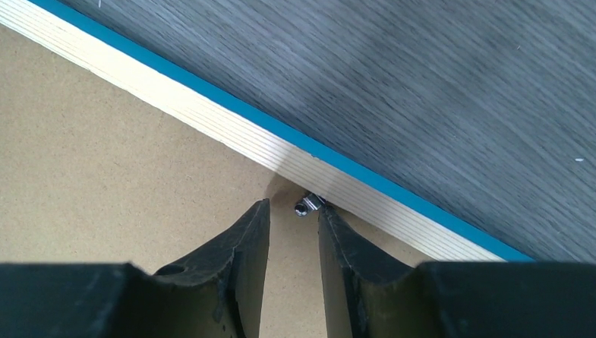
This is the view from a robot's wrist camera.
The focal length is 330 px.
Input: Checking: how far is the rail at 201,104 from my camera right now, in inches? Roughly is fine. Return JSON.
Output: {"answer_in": 5}
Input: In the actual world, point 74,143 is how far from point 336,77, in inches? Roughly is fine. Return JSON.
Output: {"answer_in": 6}
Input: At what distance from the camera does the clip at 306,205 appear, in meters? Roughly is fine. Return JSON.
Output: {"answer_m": 0.15}
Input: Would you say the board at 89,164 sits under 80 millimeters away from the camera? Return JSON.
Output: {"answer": false}
